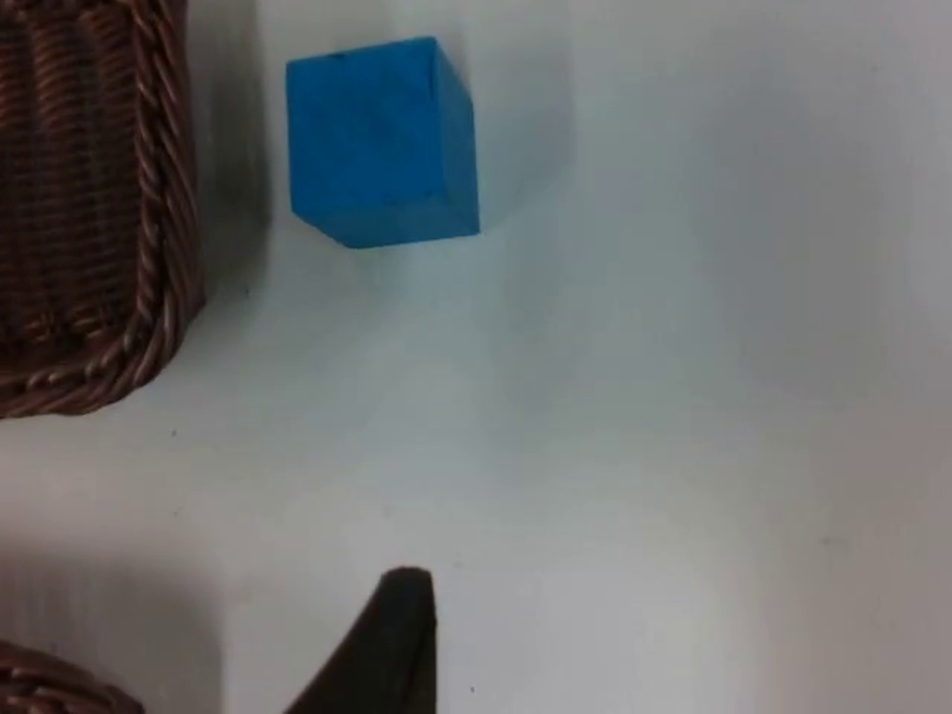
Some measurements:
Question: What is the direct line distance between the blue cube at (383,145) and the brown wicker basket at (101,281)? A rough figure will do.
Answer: 127 mm

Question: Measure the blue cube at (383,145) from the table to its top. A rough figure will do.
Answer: 50 mm

